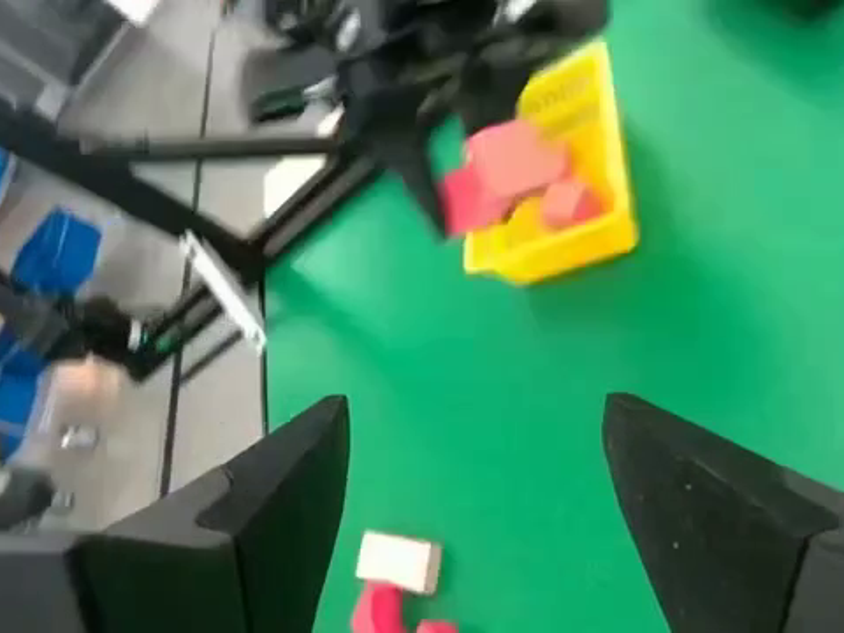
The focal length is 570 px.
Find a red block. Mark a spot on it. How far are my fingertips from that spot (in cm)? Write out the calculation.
Where the fingertips would meet: pixel (474, 415), depth ≈ 10.9 cm
Red block: pixel (375, 598), depth ≈ 36.7 cm
Ahead = object depth − fingertip depth = 36.7 − 10.9 = 25.8 cm
Right of the fingertips ≈ -3.9 cm
Down from the fingertips ≈ 16.4 cm
Total distance = √(ahead² + right² + down²) = √(25.8² + (-3.9)² + 16.4²) = 30.8 cm
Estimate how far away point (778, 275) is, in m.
0.319
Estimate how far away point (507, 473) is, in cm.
38.0
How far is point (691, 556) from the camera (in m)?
0.076
